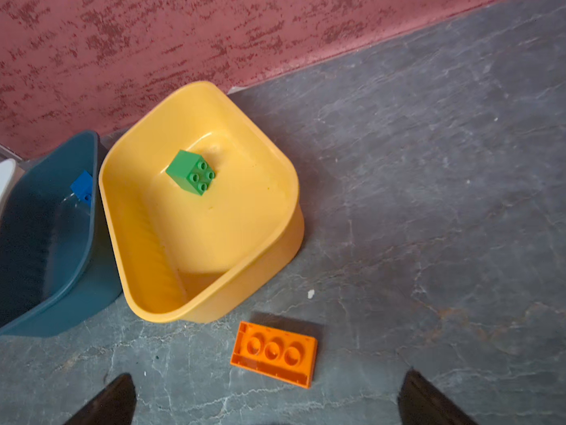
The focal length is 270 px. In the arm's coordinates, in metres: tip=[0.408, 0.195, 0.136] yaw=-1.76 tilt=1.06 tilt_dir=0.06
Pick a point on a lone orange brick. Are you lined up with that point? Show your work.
Lone orange brick: pixel (275, 355)
Spot straight below the gripper: (331, 399)
Offset right in the image ≈ -0.037 m
Offset up in the image ≈ 0.028 m
Image right, in the arm's axes = (cos(yaw), sin(yaw)) = (cos(-1.76), sin(-1.76)) = (-0.188, -0.982)
Image up, in the arm's axes = (-sin(yaw), cos(yaw)) = (0.982, -0.188)
Move = offset right × image right + offset up × image up = -0.037 × (-0.188, -0.982) + 0.028 × (0.982, -0.188) = (0.034, 0.031) m
Target = tip + move = (0.408, 0.195) + (0.034, 0.031) = (0.442, 0.226) m
Length of the move = √(0.034² + 0.031²) = 0.046 m
Lined up (within 0.02 m)? 0.046 ≥ 0.02, so no
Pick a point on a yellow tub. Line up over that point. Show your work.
Yellow tub: pixel (215, 252)
Spot straight below the gripper: (331, 399)
Offset right in the image ≈ -0.099 m
Offset up in the image ≈ 0.125 m
Image right, in the arm's axes = (cos(yaw), sin(yaw)) = (cos(-1.76), sin(-1.76)) = (-0.188, -0.982)
Image up, in the arm's axes = (-sin(yaw), cos(yaw)) = (0.982, -0.188)
Move = offset right × image right + offset up × image up = -0.099 × (-0.188, -0.982) + 0.125 × (0.982, -0.188) = (0.141, 0.074) m
Target = tip + move = (0.408, 0.195) + (0.141, 0.074) = (0.549, 0.269) m
Length of the move = √(0.141² + 0.074²) = 0.159 m
Already lined up (within 0.02 m)? 0.159 ≥ 0.02, so no
